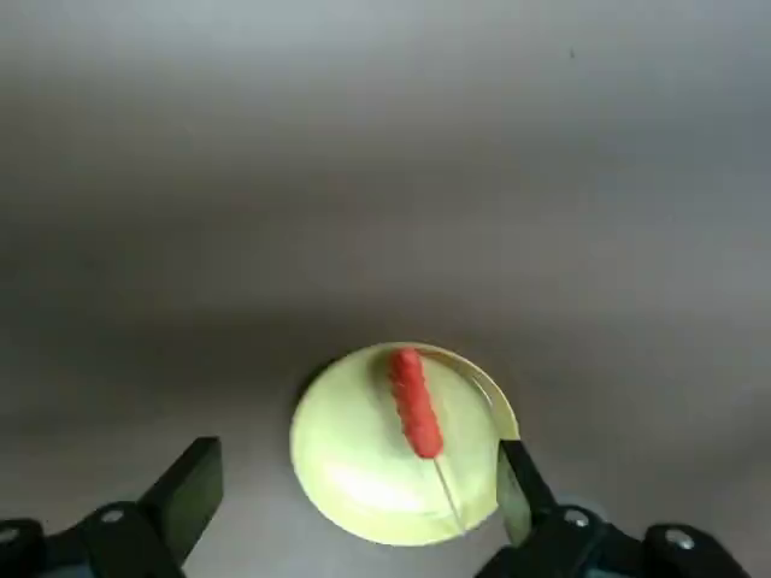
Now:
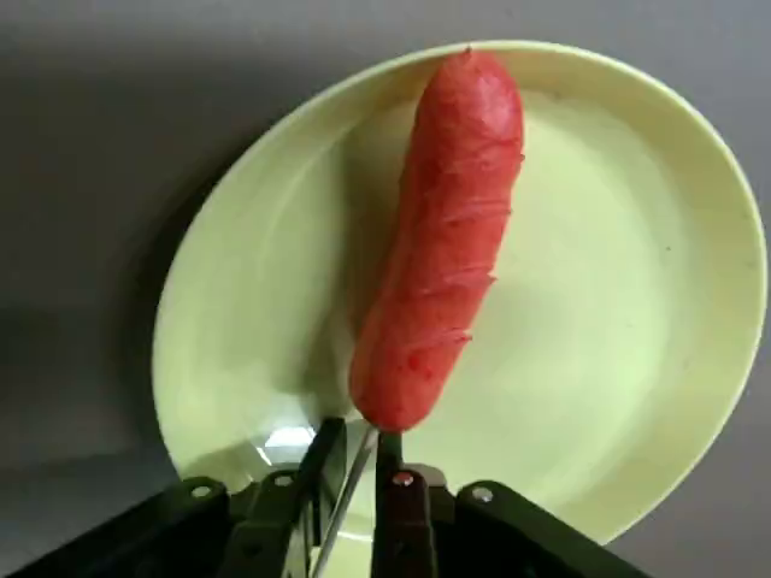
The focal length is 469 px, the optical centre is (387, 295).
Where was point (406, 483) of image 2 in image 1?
on the gripper
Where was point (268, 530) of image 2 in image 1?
on the gripper
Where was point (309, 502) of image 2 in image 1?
on the gripper
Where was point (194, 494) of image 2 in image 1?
on the gripper
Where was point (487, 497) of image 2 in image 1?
on the gripper
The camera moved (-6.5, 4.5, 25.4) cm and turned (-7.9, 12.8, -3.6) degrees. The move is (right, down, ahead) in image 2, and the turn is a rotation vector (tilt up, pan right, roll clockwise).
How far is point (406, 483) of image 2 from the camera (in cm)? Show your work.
Match in image 1: it moves with the camera, so can't triangulate
Depth by eye ≈ 11.0 cm
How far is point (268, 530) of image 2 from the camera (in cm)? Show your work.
Match in image 1: it moves with the camera, so can't triangulate
Depth by eye ≈ 8.5 cm
